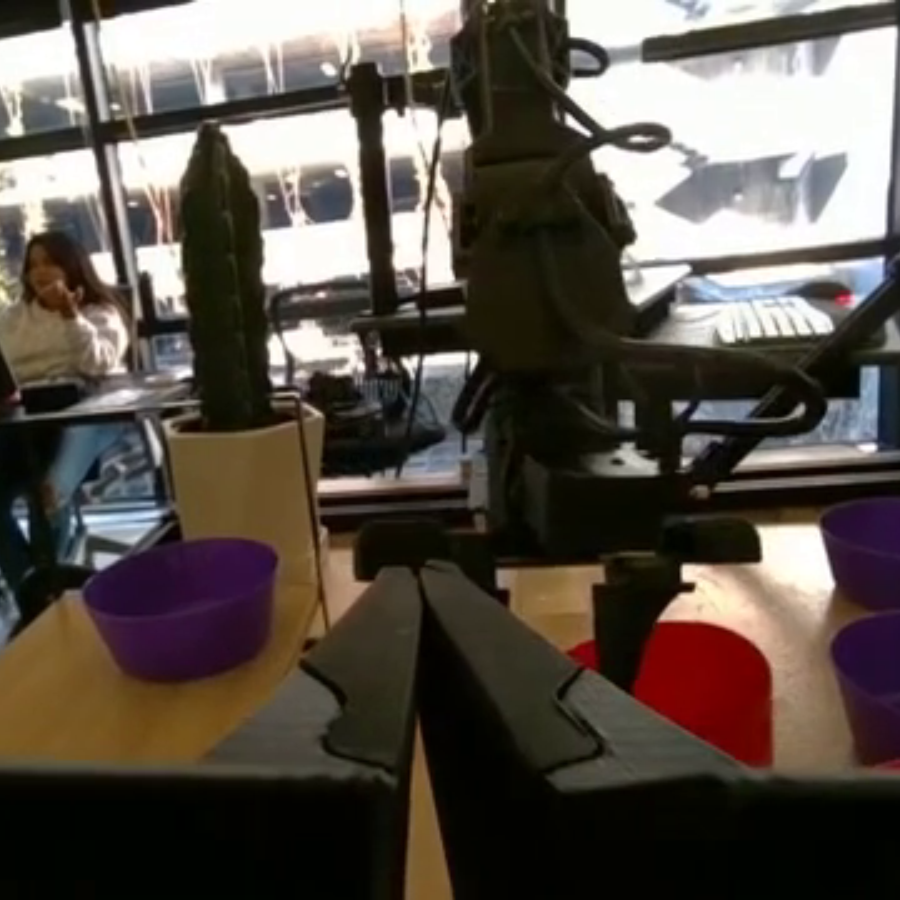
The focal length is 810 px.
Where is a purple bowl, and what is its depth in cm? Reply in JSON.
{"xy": [153, 588], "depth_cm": 56.0}
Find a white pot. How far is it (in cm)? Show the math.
Position in the image: (243, 478)
Edge pixels: (173, 493), (316, 493)
Apparent size = 316 - 173 = 143 px
Actual size: about 11.8 cm
Distance from the camera = focal length * actual size / apparent size = 810 * 11.8 / 143 = 66.8 cm
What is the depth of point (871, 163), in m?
2.89
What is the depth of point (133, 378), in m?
2.40
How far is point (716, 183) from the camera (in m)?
2.96
